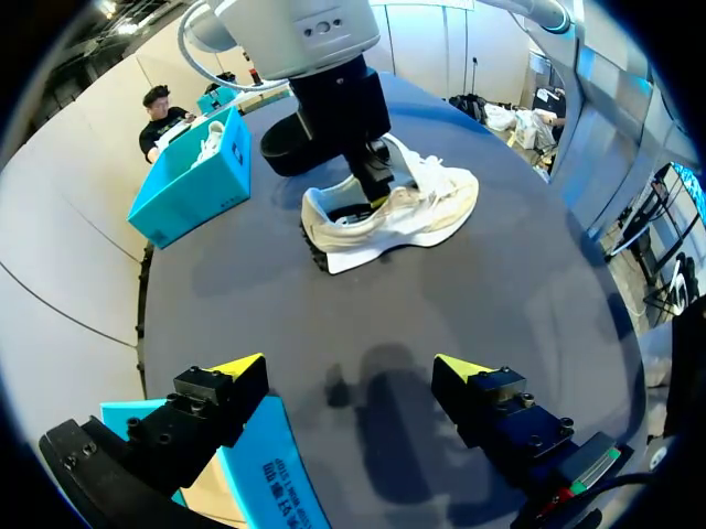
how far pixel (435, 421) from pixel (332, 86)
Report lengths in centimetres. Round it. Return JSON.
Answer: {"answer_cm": 35}
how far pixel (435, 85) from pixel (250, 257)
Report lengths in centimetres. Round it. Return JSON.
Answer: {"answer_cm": 244}
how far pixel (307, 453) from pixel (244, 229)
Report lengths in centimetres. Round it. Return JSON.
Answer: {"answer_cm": 41}
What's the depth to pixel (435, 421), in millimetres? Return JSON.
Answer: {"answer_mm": 229}
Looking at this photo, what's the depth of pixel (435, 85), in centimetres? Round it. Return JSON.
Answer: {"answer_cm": 167}
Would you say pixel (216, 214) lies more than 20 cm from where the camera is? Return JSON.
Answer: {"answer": true}
